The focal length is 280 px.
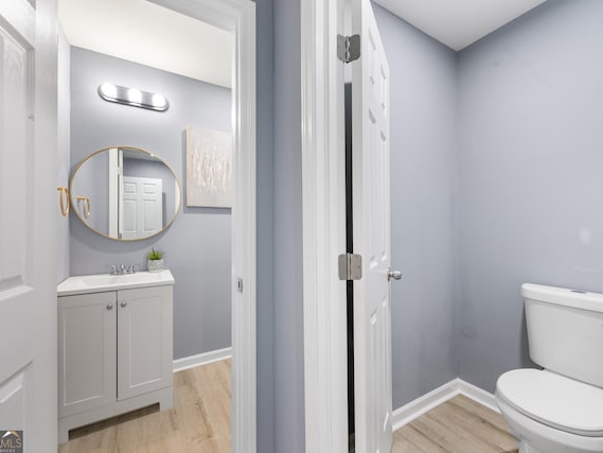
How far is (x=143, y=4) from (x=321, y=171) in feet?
5.72

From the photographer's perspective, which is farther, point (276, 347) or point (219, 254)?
point (219, 254)

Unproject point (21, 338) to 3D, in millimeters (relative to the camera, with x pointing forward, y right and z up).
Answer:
(641, -660, -265)

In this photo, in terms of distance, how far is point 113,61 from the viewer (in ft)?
7.17

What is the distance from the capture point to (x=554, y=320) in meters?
1.51

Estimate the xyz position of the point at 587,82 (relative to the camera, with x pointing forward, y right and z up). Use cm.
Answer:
(151, 151, 76)

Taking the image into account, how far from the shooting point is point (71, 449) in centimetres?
154

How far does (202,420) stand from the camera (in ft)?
5.87

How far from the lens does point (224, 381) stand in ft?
7.45

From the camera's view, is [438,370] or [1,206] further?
[438,370]

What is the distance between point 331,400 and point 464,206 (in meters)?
1.73

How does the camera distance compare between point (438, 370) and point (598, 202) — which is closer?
point (598, 202)

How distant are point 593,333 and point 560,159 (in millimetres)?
924

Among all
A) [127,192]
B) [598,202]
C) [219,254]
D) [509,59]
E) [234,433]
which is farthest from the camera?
[219,254]

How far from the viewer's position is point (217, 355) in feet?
8.66

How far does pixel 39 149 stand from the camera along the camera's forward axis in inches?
27.8

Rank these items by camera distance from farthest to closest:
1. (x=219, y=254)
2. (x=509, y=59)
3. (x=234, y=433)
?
(x=219, y=254), (x=509, y=59), (x=234, y=433)

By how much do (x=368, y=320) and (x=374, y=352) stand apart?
20 centimetres

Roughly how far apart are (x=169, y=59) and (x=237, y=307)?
217 cm

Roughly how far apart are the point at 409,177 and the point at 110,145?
2.26 metres

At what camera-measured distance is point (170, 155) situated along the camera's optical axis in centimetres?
243

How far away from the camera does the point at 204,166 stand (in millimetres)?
2579

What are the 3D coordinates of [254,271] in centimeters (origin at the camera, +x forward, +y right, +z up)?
(114, -19, -18)
